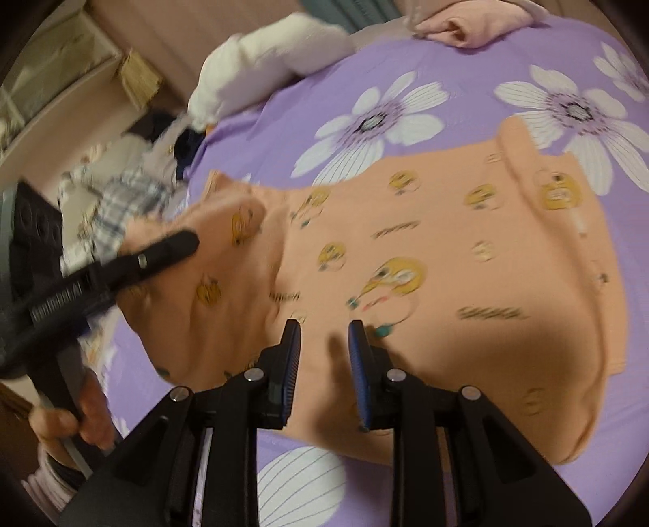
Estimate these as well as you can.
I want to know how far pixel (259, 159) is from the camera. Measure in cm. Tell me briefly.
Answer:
About 46.3 centimeters from the camera.
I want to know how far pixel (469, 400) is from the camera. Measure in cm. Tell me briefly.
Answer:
About 6.1 centimeters from the camera.
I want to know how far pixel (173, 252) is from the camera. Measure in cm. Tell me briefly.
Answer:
About 12.2 centimeters from the camera.
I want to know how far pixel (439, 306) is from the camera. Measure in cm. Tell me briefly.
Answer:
About 11.2 centimeters from the camera.
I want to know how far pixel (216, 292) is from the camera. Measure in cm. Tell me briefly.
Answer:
About 15.8 centimeters from the camera.
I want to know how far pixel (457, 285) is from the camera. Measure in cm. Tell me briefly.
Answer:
About 11.3 centimeters from the camera.
